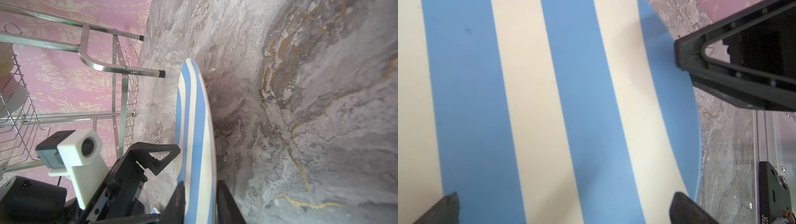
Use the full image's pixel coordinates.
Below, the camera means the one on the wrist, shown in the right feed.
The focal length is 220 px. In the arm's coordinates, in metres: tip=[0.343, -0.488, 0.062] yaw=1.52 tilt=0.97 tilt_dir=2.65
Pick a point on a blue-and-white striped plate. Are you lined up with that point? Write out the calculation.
Blue-and-white striped plate: at (491, 91)
Going straight down, the gripper lands at: (542, 202)
Gap right in the image ≈ -0.031 m
Gap up in the image ≈ 0.049 m
Image right, in the arm's axes = (cos(yaw), sin(yaw)) = (cos(1.52), sin(1.52)) = (0.051, 0.999)
Image up, in the arm's axes = (-sin(yaw), cos(yaw)) = (-0.999, 0.051)
Move = gap right * image right + gap up * image up = -0.031 * (0.051, 0.999) + 0.049 * (-0.999, 0.051) = (-0.051, -0.028) m
Goal = tip + move = (0.343, -0.488) + (-0.051, -0.028) = (0.292, -0.516) m
Distance to move = sqrt((-0.051)^2 + (-0.028)^2) = 0.058 m
Lined up (within 0.02 m)? 0.058 >= 0.02, so no
